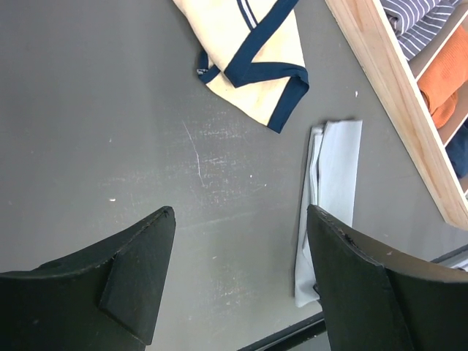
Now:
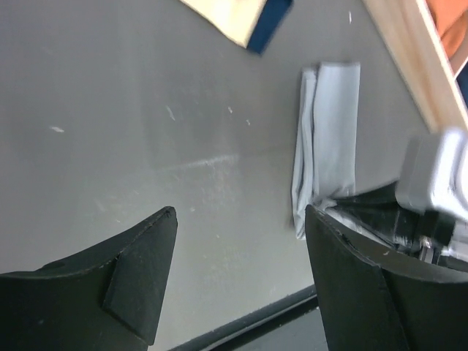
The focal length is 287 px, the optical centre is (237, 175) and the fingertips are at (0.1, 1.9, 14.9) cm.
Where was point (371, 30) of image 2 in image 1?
[374, 101]
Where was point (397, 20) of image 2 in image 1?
[397, 100]
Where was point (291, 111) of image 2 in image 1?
[300, 171]
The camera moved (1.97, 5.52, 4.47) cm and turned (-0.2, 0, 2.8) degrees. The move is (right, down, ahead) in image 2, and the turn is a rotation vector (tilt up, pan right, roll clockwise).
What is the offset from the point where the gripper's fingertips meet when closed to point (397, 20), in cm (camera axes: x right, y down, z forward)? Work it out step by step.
Match in image 1: (397, 100)
Lens distortion: small
Corrected for the turn = (397, 100) rotated by (0.2, 0, -2.8) degrees = (393, 91)
Parallax in y = 91 − 20 = 71 px
Pixels from centre = 91 − 175 = -84 px
Depth = (focal length × move down − pixels from centre × move ahead) / parallax = (287 × 5.52 − (-84) × 4.47) / 71 = (1584.24 − (-375.48)) / 71 = 1959.72 / 71 = 27.6 cm
Right of the camera ≈ 15.6 cm
Down from the camera ≈ -15.2 cm
Offset = (right, down, depth) − fingertips = (15.6, -15.2, 27.6) − (0.1, 1.9, 14.9) = (15.5, -17.1, 12.7) cm
Between the fingers? no
